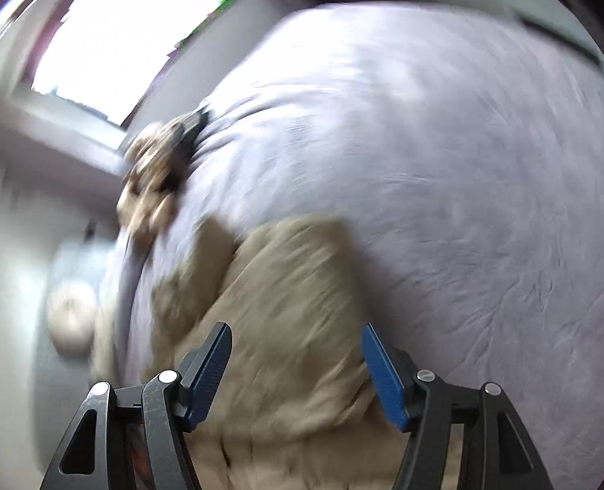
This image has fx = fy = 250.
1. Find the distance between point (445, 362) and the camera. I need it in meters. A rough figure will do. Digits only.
0.15
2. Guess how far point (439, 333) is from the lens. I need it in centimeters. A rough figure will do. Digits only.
16
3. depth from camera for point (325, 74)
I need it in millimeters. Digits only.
417
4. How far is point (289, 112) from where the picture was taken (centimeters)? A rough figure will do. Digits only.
44
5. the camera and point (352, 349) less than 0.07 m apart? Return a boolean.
false
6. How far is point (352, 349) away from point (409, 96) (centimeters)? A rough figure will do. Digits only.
30
